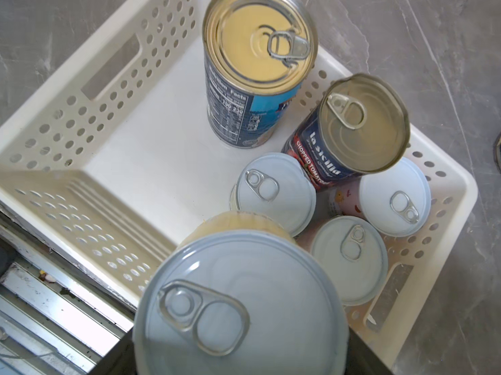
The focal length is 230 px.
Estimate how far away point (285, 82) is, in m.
0.17
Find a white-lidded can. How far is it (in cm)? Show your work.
Position in the image: (274, 190)
Edges: (240, 174), (315, 206)
Apparent span = sqrt((315 - 240)^2 + (206 - 174)^2) = 82 px
Real span: about 7.3 cm
Depth = focal length * real span / apparent span = 230 * 7.3 / 82 = 20.5 cm
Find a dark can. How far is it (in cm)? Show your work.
Position in the image: (350, 141)
Edges: (321, 102), (382, 171)
Apparent span = sqrt((382 - 321)^2 + (171 - 102)^2) = 92 px
Real span: about 6.7 cm
Depth = focal length * real span / apparent span = 230 * 6.7 / 92 = 16.8 cm
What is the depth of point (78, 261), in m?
0.16
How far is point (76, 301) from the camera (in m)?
0.23
